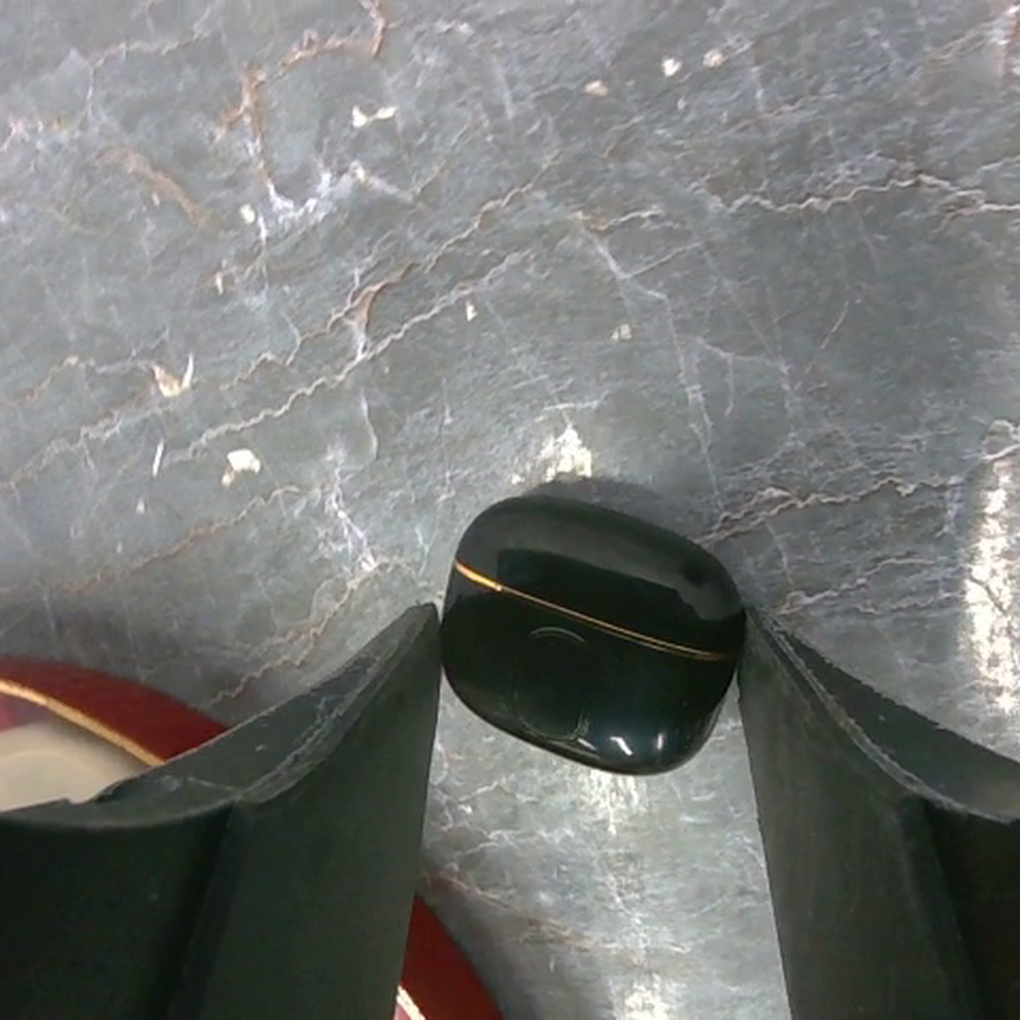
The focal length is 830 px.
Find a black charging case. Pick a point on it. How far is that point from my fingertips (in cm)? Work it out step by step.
Where the fingertips would meet: at (593, 628), depth ≈ 14.9 cm
Black charging case: at (598, 666), depth ≈ 13.5 cm
Forward = object depth − fingertip depth = 13.5 − 14.9 = -1.4 cm
Right of the fingertips ≈ 0.1 cm
Down from the fingertips ≈ 0.4 cm
Straight-line distance = √(forward² + right² + down²) = √((-1.4)² + 0.1² + 0.4²) = 1.5 cm
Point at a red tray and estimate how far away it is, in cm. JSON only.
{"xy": [60, 706], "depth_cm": 17.0}
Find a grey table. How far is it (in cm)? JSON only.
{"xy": [885, 256], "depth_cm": 13.5}
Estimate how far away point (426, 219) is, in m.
0.157
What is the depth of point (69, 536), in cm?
19.8
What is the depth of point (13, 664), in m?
0.190
